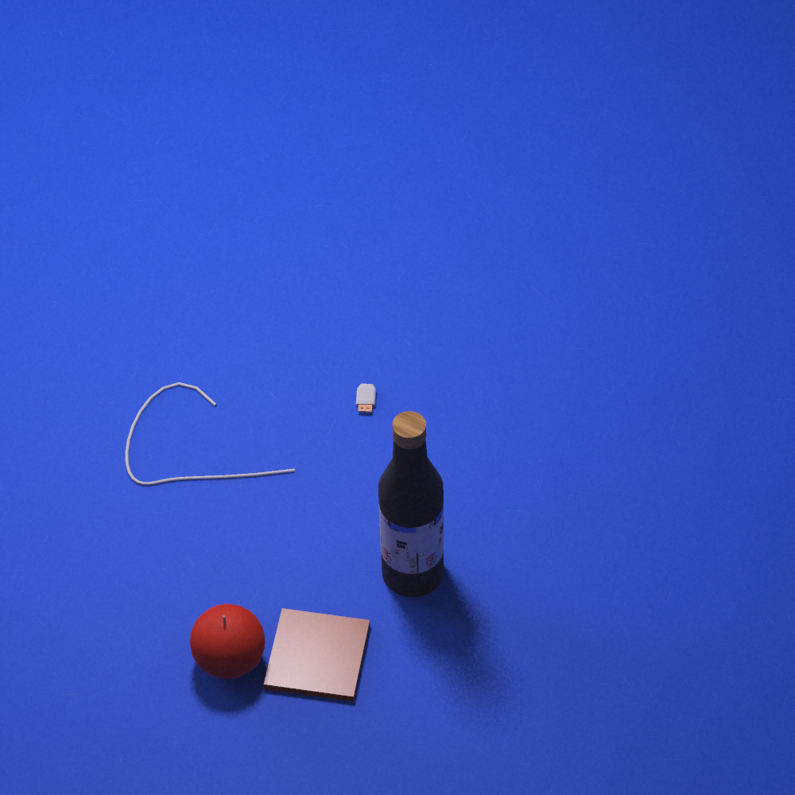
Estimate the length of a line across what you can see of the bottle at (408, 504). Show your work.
Real size: about 5.8 cm
Endpoints: (379, 504), (443, 504)
Size in the image = 443 - 379 = 64 px
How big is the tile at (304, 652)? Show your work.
Real size: about 8.5 cm
Endpoints: (272, 648), (361, 660)
Size in the image = sqrt((361 - 272)^2 + (660 - 648)^2) = 90 px
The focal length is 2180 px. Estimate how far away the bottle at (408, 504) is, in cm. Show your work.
Distance from the camera = focal length * real size / size in the image = 2180 * 5.8 / 64 = 197.6 cm
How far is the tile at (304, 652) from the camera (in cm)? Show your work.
Distance from the camera = focal length * real size / size in the image = 2180 * 8.5 / 90 = 205.9 cm
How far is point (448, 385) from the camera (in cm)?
225.7
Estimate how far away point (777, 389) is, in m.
2.25
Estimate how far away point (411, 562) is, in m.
2.05
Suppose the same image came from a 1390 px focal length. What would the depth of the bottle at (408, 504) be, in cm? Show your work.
Distance from the camera = focal length * real size / size in the image = 1390 * 5.8 / 64 = 126.0 cm
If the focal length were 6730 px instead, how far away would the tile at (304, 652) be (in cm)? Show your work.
Distance from the camera = focal length * real size / size in the image = 6730 * 8.5 / 90 = 635.6 cm
